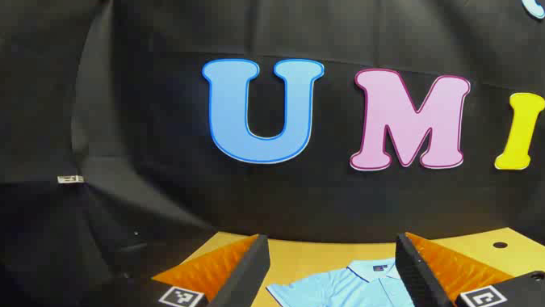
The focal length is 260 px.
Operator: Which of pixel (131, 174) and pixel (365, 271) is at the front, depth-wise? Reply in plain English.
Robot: Pixel (365, 271) is closest.
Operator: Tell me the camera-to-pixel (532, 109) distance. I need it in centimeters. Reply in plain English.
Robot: Maybe 51.1 centimetres.
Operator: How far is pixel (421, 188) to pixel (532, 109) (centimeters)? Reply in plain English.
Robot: Around 51.1 centimetres.
